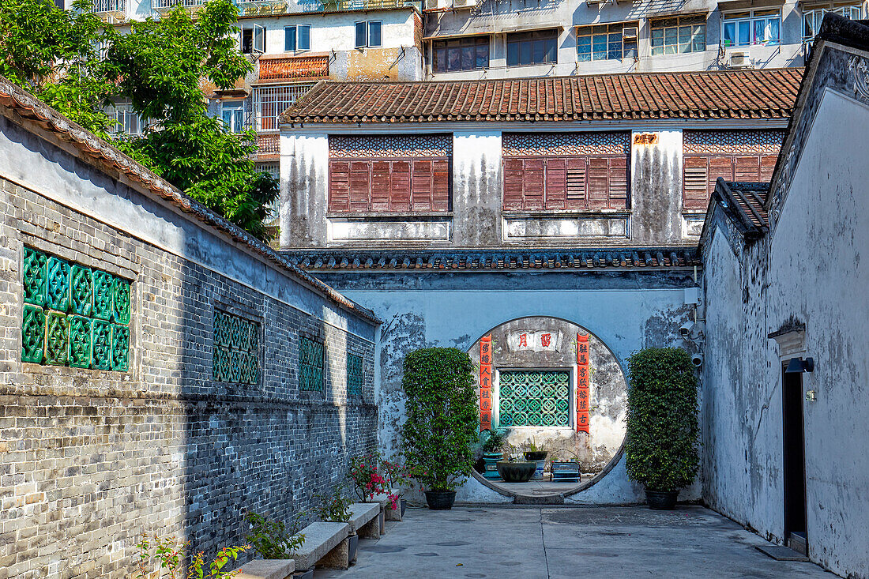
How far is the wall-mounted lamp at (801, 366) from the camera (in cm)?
821.1
